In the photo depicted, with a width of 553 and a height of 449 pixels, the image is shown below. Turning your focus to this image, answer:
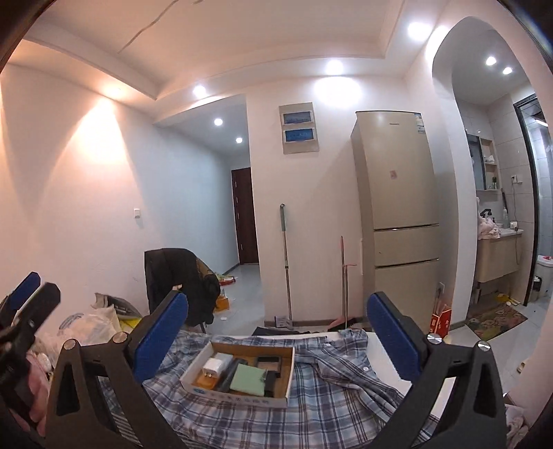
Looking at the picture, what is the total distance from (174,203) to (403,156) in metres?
2.649

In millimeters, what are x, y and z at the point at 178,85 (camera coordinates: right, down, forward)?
(-985, -1477, 1617)

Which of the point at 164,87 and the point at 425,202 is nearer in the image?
the point at 425,202

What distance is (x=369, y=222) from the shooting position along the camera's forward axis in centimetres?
139.1

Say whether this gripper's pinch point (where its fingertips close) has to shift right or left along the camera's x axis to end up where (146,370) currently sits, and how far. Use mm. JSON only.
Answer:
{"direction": "left", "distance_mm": 54}

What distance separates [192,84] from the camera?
1625mm

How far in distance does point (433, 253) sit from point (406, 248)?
243 millimetres

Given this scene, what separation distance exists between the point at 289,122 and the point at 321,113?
32.2cm

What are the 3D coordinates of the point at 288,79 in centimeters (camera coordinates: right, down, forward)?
(12.9, -153.0, 174.5)

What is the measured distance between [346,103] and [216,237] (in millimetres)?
3064

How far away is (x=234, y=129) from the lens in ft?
9.791

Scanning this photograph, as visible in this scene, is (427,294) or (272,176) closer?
(427,294)

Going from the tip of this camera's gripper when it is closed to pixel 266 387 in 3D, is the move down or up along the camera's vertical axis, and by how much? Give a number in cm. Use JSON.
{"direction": "down", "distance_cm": 28.5}

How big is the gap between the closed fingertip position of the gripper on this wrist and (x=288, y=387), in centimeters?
34.6

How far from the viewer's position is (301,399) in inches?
13.07

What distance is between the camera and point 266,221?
1906mm

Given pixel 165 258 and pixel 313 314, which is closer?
pixel 165 258

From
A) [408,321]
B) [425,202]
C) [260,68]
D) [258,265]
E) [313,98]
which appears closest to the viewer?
[408,321]

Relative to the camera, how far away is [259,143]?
186.3 cm

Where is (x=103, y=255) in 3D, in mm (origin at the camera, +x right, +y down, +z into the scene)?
(-1541, 220, 1437)

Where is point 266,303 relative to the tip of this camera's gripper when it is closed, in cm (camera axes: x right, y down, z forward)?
(-8.7, 66.3, 182.8)

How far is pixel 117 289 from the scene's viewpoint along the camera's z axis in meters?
1.544

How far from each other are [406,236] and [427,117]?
3.844 feet

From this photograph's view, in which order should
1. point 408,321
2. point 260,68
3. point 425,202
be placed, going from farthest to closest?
1. point 260,68
2. point 425,202
3. point 408,321

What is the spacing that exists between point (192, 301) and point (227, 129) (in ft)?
8.428

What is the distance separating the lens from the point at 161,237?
7.597 feet

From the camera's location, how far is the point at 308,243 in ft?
6.046
